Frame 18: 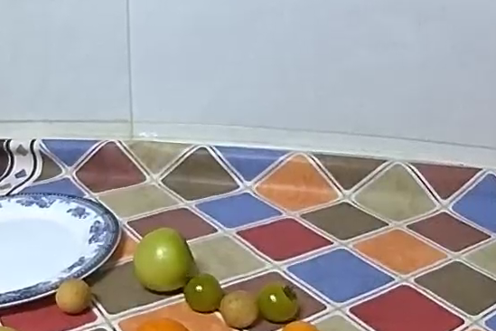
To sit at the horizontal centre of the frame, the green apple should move right.
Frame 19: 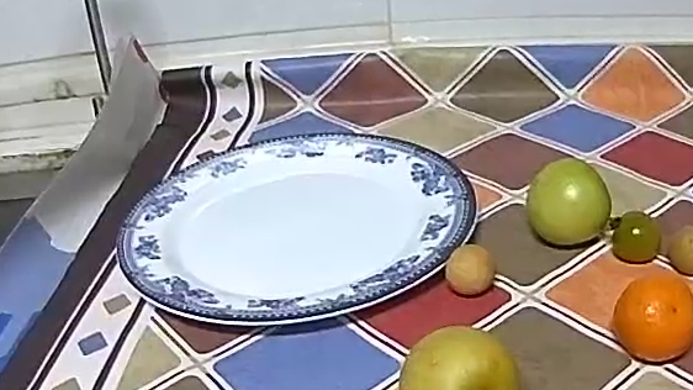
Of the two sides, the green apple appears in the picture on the right.
